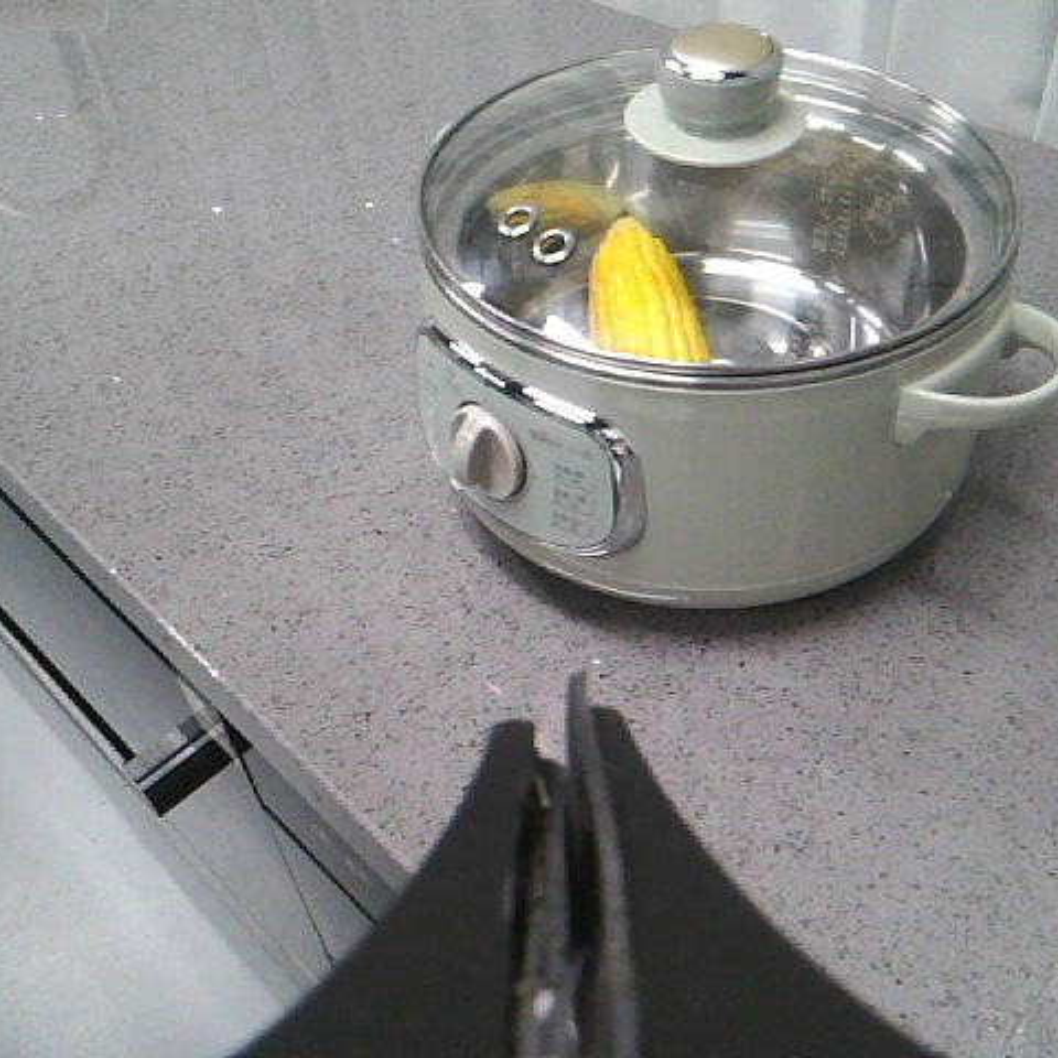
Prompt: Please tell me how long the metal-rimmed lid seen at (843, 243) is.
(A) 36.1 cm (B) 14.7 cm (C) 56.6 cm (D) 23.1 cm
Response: (D) 23.1 cm

